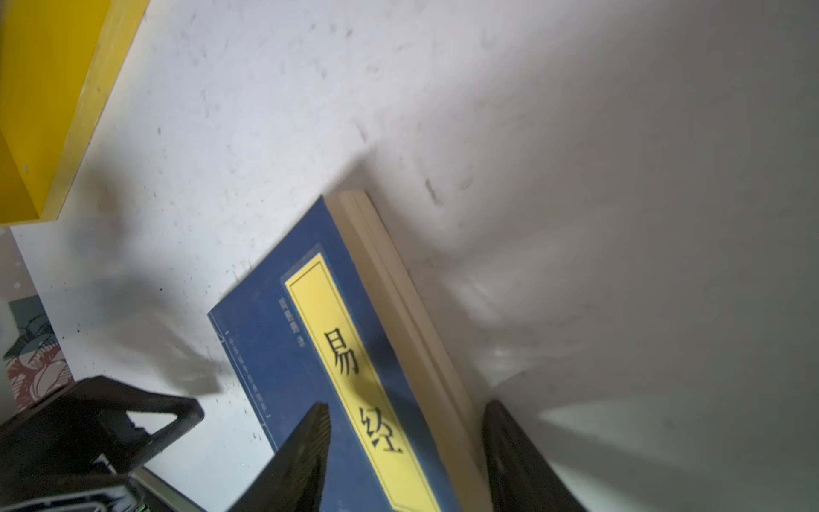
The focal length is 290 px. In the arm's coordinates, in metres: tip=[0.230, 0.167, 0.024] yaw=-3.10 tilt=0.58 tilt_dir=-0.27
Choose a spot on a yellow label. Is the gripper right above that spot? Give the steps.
Yellow label: pixel (311, 286)
Going straight down, the gripper lands at: (405, 416)
Gap right in the picture ≈ -0.039 m
Gap up in the picture ≈ 0.035 m
Picture right, in the arm's axes = (cos(yaw), sin(yaw)) = (cos(-3.10), sin(-3.10)) = (-0.999, -0.042)
Picture up, in the arm's axes = (-sin(yaw), cos(yaw)) = (0.042, -0.999)
Move = gap right × picture right + gap up × picture up = -0.039 × (-0.999, -0.042) + 0.035 × (0.042, -0.999) = (0.040, -0.033) m
New position = tip + move = (0.230, 0.167) + (0.040, -0.033) = (0.270, 0.134) m
Distance to move = √(0.040² + (-0.033)²) = 0.052 m
Lined up (within 0.02 m)? 0.052 ≥ 0.02, so no
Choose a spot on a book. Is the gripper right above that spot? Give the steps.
Book: pixel (322, 324)
Going straight down, the gripper lands at: (405, 416)
Gap right in the picture ≈ -0.034 m
Gap up in the picture ≈ 0.021 m
Picture right, in the arm's axes = (cos(yaw), sin(yaw)) = (cos(-3.10), sin(-3.10)) = (-0.999, -0.042)
Picture up, in the arm's axes = (-sin(yaw), cos(yaw)) = (0.042, -0.999)
Move = gap right × picture right + gap up × picture up = -0.034 × (-0.999, -0.042) + 0.021 × (0.042, -0.999) = (0.035, -0.020) m
New position = tip + move = (0.230, 0.167) + (0.035, -0.020) = (0.265, 0.147) m
Distance to move = √(0.035² + (-0.020)²) = 0.040 m
Lined up (within 0.02 m)? 0.040 ≥ 0.02, so no
